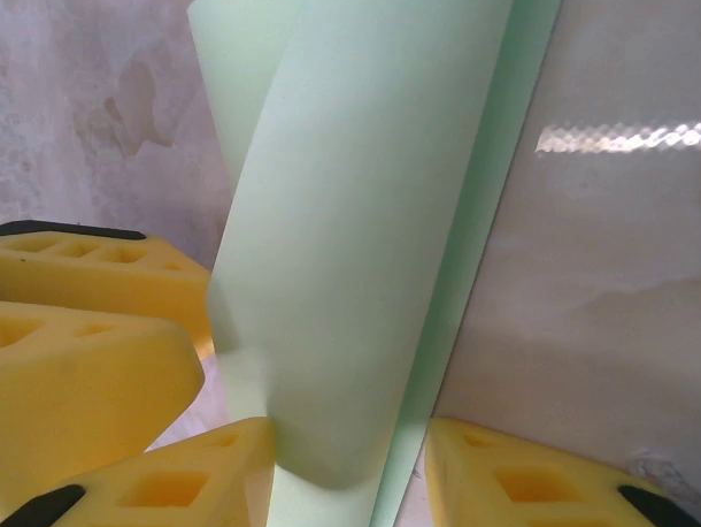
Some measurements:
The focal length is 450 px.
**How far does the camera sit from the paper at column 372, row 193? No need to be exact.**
Maybe 7cm.

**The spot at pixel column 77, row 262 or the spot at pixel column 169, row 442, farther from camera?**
The more distant is the spot at pixel column 169, row 442.

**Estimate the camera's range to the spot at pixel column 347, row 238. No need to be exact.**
I'd say 8cm.

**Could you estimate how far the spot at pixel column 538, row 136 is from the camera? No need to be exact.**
Looks like 7cm.

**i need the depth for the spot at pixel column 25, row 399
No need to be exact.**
Its depth is about 7cm.

